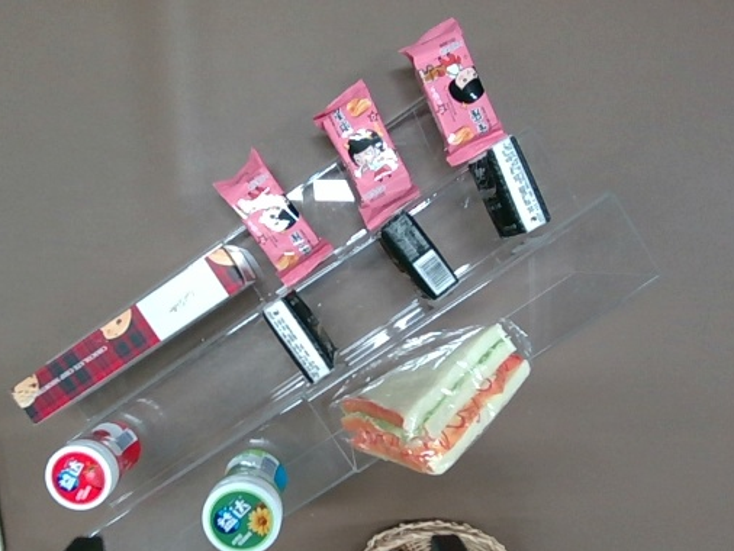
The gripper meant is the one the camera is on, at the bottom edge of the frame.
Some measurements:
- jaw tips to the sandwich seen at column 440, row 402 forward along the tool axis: 212mm
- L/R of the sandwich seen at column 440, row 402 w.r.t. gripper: right
